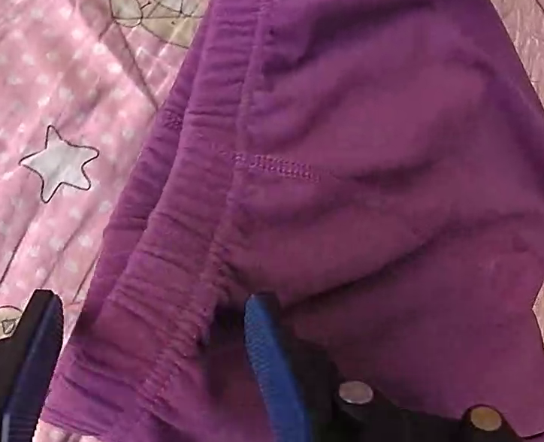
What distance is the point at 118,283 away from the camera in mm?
139

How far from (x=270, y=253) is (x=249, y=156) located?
36 mm

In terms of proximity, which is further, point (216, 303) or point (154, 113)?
point (154, 113)

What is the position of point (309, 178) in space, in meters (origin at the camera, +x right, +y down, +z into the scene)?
(0.014, -0.016, 0.174)

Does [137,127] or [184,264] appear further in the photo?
[137,127]

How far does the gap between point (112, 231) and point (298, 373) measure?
0.301 feet

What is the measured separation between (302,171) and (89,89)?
0.286 feet

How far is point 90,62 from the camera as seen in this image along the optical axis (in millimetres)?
161

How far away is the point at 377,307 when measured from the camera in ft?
0.67

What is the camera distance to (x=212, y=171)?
155mm

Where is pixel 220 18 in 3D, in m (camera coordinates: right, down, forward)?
(-0.017, -0.077, 0.164)

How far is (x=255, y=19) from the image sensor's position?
165mm

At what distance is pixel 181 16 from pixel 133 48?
3.0 centimetres

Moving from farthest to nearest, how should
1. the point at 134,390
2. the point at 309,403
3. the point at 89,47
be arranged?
the point at 89,47 → the point at 134,390 → the point at 309,403

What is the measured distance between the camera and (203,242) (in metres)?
0.15

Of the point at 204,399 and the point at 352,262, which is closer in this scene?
the point at 204,399

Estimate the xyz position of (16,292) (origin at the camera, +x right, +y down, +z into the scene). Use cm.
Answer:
(-8.9, 2.7, 14.5)

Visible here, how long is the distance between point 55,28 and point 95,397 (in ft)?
0.45

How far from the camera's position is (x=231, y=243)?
15.8 centimetres

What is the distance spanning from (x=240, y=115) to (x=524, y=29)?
0.42 metres

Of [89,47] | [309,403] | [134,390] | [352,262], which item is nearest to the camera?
[309,403]

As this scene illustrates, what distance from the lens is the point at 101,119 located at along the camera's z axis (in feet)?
0.54

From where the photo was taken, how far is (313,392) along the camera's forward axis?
0.08m
